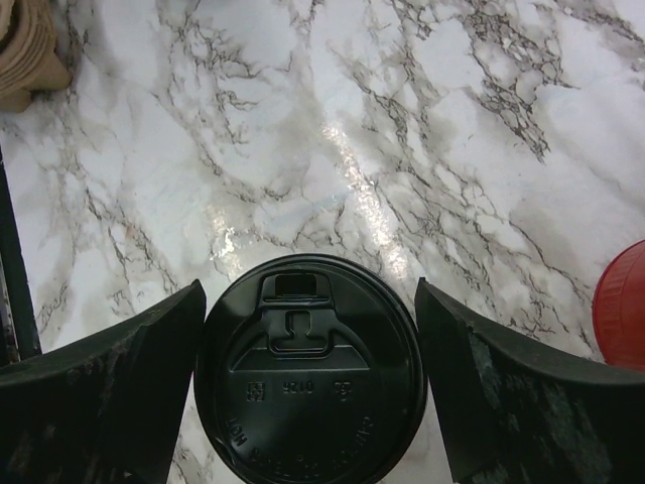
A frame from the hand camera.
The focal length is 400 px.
(1) Distance, please: fingertips to the red cup. In cm, please. Digits only.
Solution: 17.3
(2) Need the left-right offset of the brown pulp cup carrier at [30, 65] wrt the fingertips. In cm, please. Digits only. Use signs: + is right.
Solution: -20.7
(3) How much reach is still needed along the approach axis to get level with the brown pulp cup carrier at [30, 65] in cm? Digits only.
Solution: 20.4
(4) From the tips of the fingers, how far is it to the black lid in cm? Digits only.
Solution: 3.2
